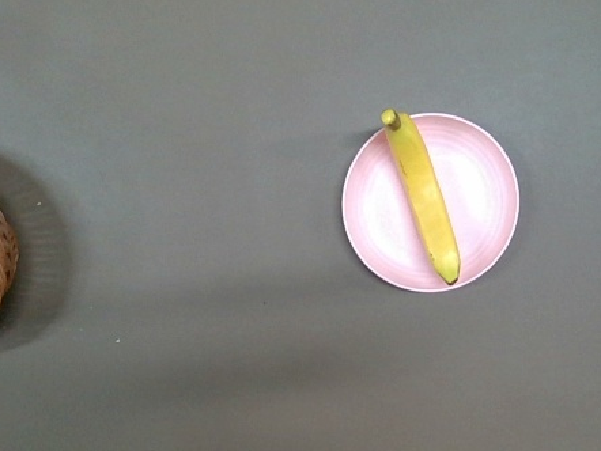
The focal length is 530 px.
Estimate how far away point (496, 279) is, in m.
0.62
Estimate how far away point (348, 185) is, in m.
0.59
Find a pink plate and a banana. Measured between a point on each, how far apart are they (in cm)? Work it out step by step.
Pink plate: pixel (475, 173), depth ~ 58.9 cm
Banana: pixel (403, 136), depth ~ 55.2 cm
Offset in the image plane ~ 8.8 cm
Depth offset = 58.9 - 55.2 = 3.7 cm
Straight-line distance = sqrt(offset in the image plane**2 + depth offset**2) = sqrt(8.8**2 + 3.7**2) = 9.5 cm
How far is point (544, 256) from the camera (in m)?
0.61
